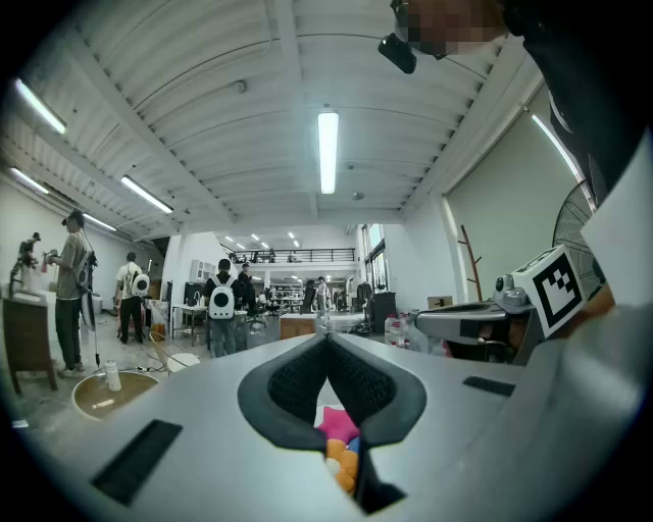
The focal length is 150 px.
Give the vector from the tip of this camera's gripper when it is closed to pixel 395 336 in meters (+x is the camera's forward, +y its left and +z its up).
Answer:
(2.103, -1.148, -1.254)

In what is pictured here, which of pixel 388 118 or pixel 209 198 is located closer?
pixel 388 118

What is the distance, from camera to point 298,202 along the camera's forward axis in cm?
289.5

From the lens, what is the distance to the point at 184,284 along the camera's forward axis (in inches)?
126.27

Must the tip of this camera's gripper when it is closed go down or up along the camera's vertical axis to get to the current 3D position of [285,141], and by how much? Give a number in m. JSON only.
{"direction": "up", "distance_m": 1.461}

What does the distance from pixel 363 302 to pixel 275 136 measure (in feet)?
23.16

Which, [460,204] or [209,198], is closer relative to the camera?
[460,204]

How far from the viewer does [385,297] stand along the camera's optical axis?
3179mm

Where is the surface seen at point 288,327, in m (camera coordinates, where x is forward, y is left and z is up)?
(2.450, 0.610, -1.210)

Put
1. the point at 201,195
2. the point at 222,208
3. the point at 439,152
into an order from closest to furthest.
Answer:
the point at 439,152, the point at 201,195, the point at 222,208

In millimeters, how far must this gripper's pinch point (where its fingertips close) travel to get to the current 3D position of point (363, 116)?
2034

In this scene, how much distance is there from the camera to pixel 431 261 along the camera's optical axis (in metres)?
2.37

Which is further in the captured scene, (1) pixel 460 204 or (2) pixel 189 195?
(2) pixel 189 195

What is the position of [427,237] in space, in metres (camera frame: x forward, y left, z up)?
(2.467, -1.848, 0.355)

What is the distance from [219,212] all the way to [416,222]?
392.6 centimetres

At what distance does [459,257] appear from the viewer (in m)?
1.82

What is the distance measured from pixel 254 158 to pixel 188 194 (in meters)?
1.66

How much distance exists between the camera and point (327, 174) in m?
1.83

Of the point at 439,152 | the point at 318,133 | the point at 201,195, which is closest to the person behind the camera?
the point at 318,133

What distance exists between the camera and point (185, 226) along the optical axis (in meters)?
3.19

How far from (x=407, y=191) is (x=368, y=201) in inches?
30.81

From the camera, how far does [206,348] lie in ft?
7.62

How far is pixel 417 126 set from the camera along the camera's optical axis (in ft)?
4.41

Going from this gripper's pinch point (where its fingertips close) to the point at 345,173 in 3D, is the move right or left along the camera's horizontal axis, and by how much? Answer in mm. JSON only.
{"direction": "right", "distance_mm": 323}

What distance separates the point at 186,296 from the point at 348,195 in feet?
14.36

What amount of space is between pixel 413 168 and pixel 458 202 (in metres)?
0.86

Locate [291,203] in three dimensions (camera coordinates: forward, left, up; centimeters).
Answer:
(292.8, 65.0, 105.9)
